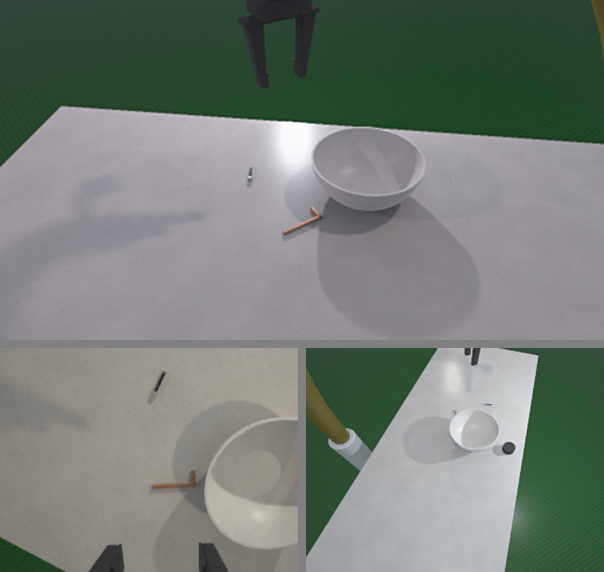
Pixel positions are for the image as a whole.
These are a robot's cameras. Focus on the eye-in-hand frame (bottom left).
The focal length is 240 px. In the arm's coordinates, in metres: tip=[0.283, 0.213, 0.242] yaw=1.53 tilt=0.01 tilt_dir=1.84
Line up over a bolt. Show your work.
Bolt: at (159, 384)
Spot straight below the gripper: (167, 458)
Error right in the picture ≈ -0.007 m
Error up in the picture ≈ 0.099 m
Picture right, in the arm's axes = (cos(yaw), sin(yaw)) = (cos(1.53), sin(1.53)) = (0.041, 0.999)
Picture up, in the arm's axes = (-sin(yaw), cos(yaw)) = (-0.999, 0.041)
Move = error right × picture right + error up × picture up = -0.007 × (0.041, 0.999) + 0.099 × (-0.999, 0.041) = (-0.099, -0.003) m
Goal = tip + move = (0.283, 0.213) + (-0.099, -0.003) = (0.184, 0.210) m
Distance to move = √((-0.099)² + (-0.003)²) = 0.099 m
Lined up already (within 0.02 m)? 0.099 ≥ 0.02, so no
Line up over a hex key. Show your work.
Hex key: at (178, 485)
Spot straight below the gripper: (167, 458)
Error right in the picture ≈ 0.016 m
Error up in the picture ≈ -0.038 m
Picture right, in the arm's axes = (cos(yaw), sin(yaw)) = (cos(1.53), sin(1.53)) = (0.041, 0.999)
Picture up, in the arm's axes = (-sin(yaw), cos(yaw)) = (-0.999, 0.041)
Move = error right × picture right + error up × picture up = 0.016 × (0.041, 0.999) + (-0.038) × (-0.999, 0.041) = (0.039, 0.014) m
Goal = tip + move = (0.283, 0.213) + (0.039, 0.014) = (0.322, 0.227) m
Distance to move = √(0.039² + 0.014²) = 0.041 m
Lined up already (within 0.02 m)? 0.041 ≥ 0.02, so no
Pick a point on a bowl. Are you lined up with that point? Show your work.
Bowl: at (275, 482)
Spot straight below the gripper: (167, 458)
Error right in the picture ≈ 0.158 m
Error up in the picture ≈ -0.040 m
Picture right, in the arm's axes = (cos(yaw), sin(yaw)) = (cos(1.53), sin(1.53)) = (0.041, 0.999)
Picture up, in the arm's axes = (-sin(yaw), cos(yaw)) = (-0.999, 0.041)
Move = error right × picture right + error up × picture up = 0.158 × (0.041, 0.999) + (-0.040) × (-0.999, 0.041) = (0.046, 0.156) m
Goal = tip + move = (0.283, 0.213) + (0.046, 0.156) = (0.329, 0.369) m
Distance to move = √(0.046² + 0.156²) = 0.163 m
Lined up (within 0.02 m)? 0.163 ≥ 0.02, so no
